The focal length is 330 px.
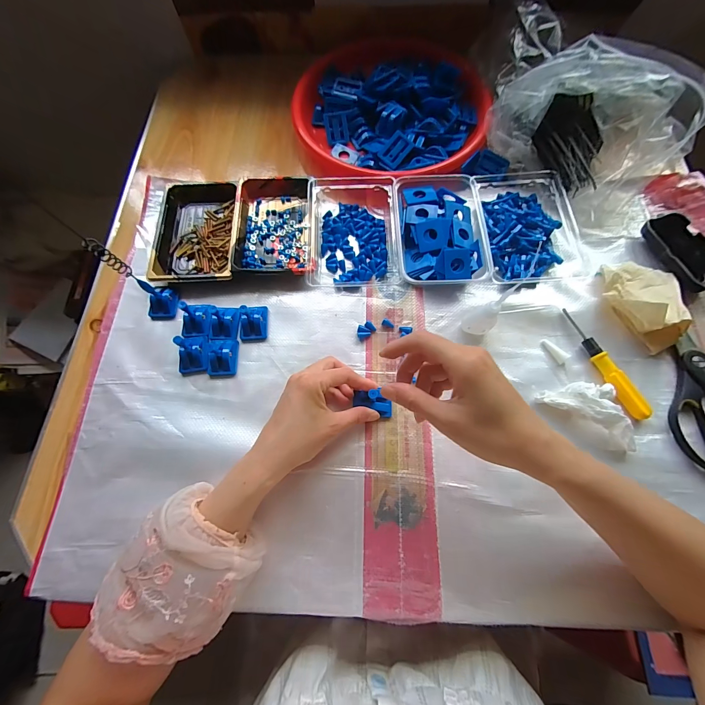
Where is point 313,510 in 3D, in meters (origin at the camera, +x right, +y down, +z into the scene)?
(-0.041, 0.165, 0.342)

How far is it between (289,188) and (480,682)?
61.8cm

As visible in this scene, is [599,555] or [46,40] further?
[46,40]

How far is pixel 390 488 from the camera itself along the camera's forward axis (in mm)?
347

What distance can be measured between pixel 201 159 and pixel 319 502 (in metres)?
0.54

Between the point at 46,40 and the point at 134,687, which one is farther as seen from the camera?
the point at 46,40

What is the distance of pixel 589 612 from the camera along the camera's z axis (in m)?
0.31

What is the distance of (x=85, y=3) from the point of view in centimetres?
98.6

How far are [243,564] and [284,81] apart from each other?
73.9 centimetres

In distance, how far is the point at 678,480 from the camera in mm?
347

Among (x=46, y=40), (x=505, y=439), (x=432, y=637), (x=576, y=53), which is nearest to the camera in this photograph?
(x=505, y=439)

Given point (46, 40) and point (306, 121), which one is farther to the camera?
point (46, 40)

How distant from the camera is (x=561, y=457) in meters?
0.23

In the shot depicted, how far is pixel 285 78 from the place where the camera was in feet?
1.95

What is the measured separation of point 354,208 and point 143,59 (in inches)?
51.71

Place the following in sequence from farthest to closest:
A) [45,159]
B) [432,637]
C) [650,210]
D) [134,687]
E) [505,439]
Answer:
[45,159] → [650,210] → [432,637] → [134,687] → [505,439]

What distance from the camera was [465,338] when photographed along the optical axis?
41.0cm

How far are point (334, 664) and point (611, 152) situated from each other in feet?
2.42

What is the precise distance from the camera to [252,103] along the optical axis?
57.1 centimetres

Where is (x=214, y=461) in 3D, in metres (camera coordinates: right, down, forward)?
(-0.152, 0.120, 0.362)

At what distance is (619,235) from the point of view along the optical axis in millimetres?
456

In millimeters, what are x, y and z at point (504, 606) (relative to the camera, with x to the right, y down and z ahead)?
(145, 242, 311)

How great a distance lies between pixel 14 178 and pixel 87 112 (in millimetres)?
330
